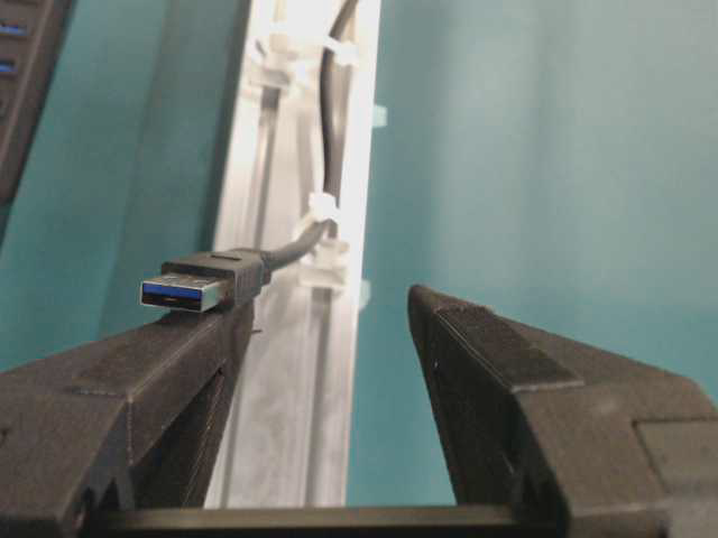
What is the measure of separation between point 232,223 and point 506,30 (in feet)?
0.617

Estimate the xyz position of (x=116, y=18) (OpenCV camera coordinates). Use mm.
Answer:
(-111, -120, 346)

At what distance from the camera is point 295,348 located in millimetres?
273

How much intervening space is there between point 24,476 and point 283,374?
0.202m

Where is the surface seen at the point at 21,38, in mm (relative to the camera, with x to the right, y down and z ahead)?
(-144, -102, 318)

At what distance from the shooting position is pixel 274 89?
314mm

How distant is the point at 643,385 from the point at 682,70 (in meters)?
0.351

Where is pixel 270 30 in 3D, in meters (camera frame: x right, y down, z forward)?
(-0.030, -0.097, 0.296)

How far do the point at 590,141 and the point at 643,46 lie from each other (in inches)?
2.90

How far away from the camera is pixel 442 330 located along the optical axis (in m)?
0.121

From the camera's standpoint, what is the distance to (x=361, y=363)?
0.296 metres

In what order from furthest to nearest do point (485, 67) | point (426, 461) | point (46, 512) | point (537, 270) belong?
1. point (485, 67)
2. point (537, 270)
3. point (426, 461)
4. point (46, 512)

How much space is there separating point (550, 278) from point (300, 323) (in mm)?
120

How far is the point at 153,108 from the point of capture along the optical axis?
329 mm

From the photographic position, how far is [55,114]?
32.2 centimetres

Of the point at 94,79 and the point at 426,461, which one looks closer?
the point at 426,461

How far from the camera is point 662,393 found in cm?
8.0

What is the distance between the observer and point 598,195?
1.122 ft

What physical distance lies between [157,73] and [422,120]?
0.128 metres

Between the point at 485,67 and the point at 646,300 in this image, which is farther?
the point at 485,67

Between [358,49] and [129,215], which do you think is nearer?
[129,215]

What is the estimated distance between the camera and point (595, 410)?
0.078 metres

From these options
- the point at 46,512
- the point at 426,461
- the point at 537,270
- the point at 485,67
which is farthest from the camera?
the point at 485,67
